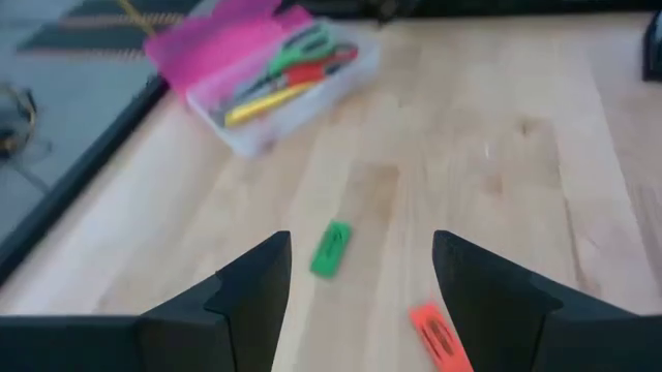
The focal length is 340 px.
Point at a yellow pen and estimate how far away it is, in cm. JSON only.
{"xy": [244, 112], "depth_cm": 40.4}
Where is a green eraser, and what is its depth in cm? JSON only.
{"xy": [334, 242], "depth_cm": 28.2}
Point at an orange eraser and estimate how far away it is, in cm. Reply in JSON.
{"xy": [445, 347], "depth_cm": 22.1}
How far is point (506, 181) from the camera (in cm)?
29.8
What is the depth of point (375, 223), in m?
0.294
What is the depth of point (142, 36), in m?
2.628
